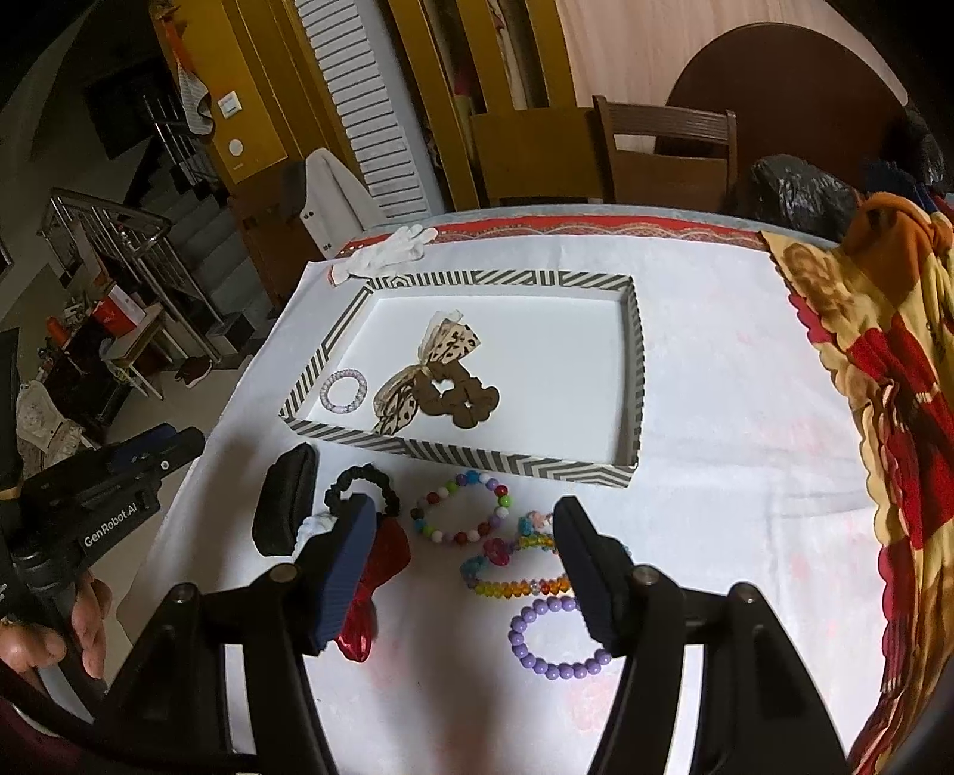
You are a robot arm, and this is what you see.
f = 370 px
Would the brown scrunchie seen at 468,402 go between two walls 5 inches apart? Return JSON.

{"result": true}

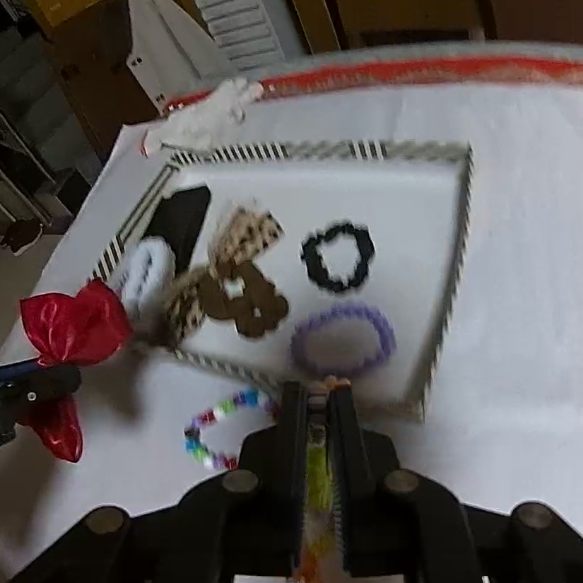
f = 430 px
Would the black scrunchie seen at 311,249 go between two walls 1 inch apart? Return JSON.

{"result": false}

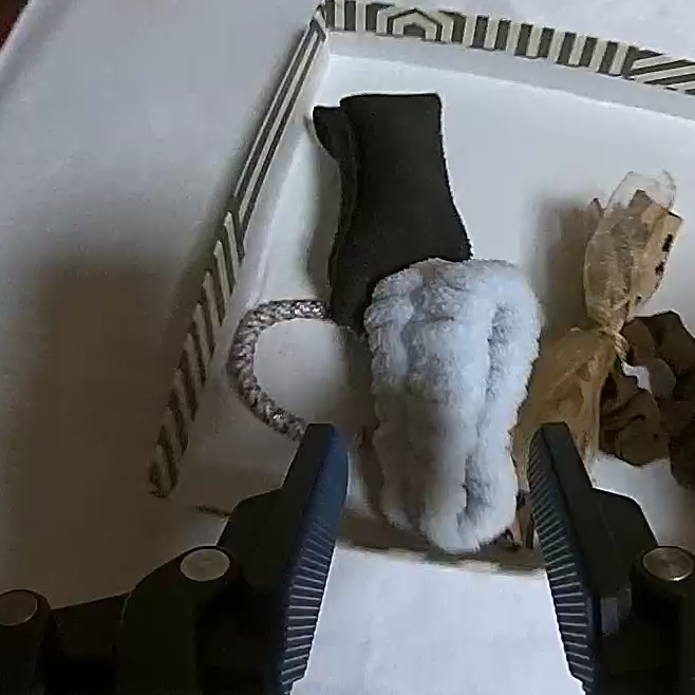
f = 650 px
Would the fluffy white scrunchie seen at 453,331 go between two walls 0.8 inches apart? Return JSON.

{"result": false}

